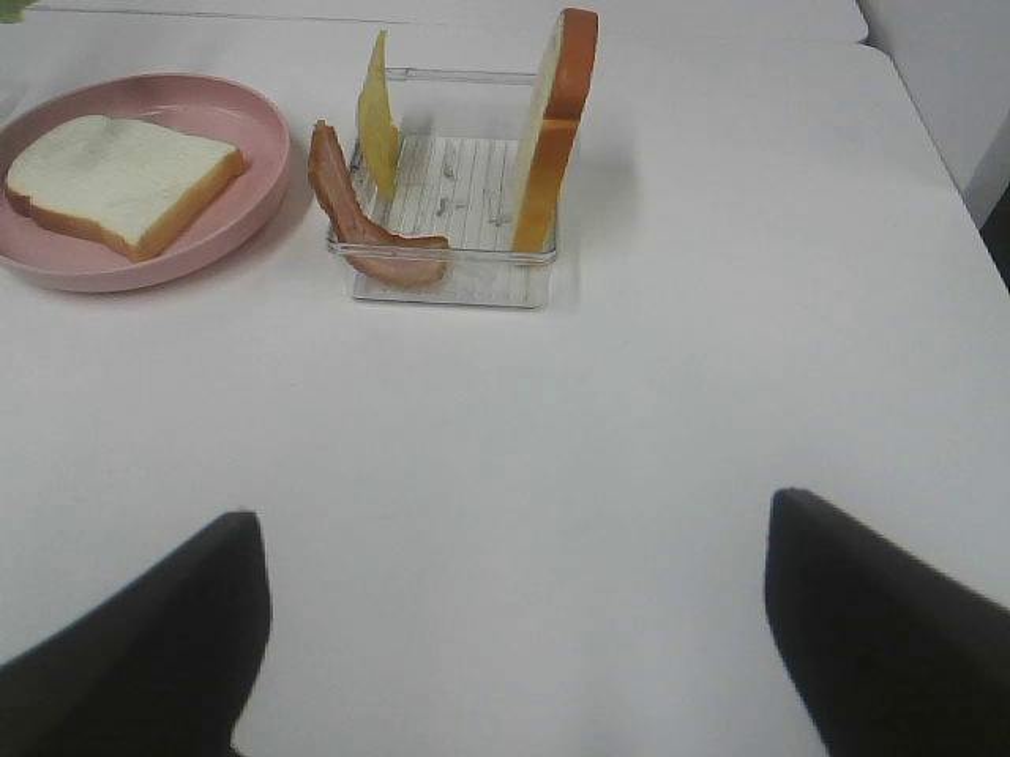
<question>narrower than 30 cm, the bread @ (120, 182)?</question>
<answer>Yes.</answer>
